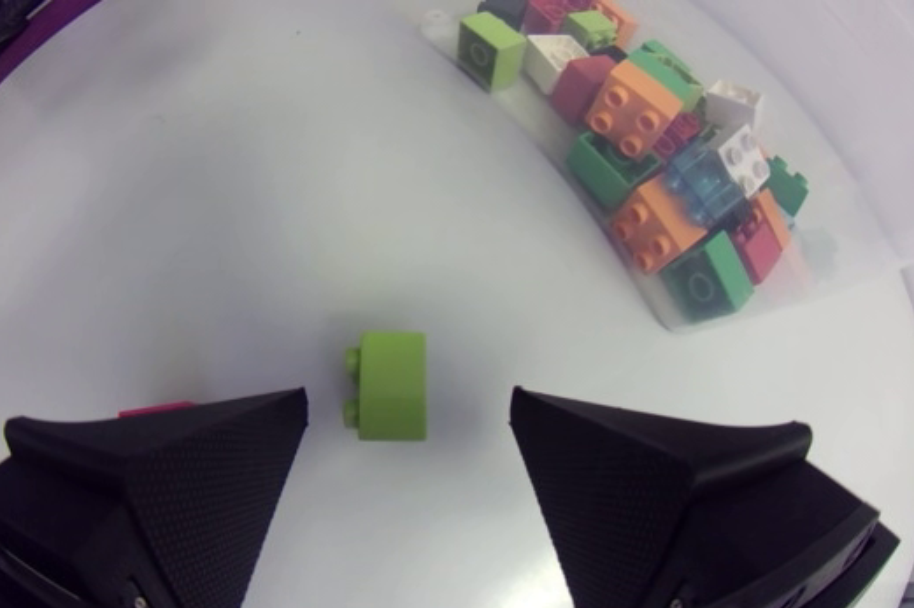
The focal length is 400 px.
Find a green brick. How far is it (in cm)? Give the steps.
Location: (392, 386)
Endpoints: (385, 332), (385, 440)
Apparent span = 440 − 332 = 108 px
Physical span ≈ 3.1 cm
Distance = focal length × physical span ÷ apparent span = 400 × 3.1 ÷ 108 = 11.5 cm
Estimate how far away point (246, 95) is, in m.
0.187
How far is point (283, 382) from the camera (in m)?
0.139
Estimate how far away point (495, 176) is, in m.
0.174
